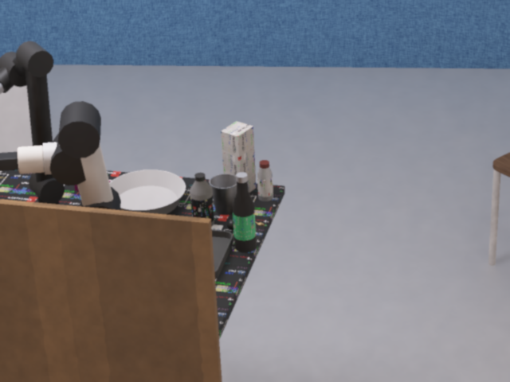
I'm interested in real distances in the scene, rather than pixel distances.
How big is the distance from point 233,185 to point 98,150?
1.917 feet

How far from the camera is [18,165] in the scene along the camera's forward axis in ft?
10.98

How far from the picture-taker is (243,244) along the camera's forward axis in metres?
3.61

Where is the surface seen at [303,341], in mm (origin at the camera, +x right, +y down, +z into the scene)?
(177, 554, 4796)

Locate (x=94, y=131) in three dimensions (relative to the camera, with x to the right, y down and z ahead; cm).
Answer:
(-40.3, -14.9, 327.8)

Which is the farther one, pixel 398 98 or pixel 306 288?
pixel 398 98

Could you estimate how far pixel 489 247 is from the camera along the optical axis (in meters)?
5.15

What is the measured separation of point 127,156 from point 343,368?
74.48 inches

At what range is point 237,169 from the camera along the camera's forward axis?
3840mm

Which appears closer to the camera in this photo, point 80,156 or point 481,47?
point 80,156

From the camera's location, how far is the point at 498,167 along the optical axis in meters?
4.94

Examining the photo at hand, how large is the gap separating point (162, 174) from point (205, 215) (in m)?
0.30

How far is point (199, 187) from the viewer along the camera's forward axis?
368.6 centimetres

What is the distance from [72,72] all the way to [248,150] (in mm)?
3283

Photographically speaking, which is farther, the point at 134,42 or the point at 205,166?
the point at 134,42

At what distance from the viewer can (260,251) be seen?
533.9 centimetres

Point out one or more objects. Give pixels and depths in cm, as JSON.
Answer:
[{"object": "pan", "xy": [149, 191], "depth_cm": 393.5}]

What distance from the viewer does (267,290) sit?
5097 millimetres
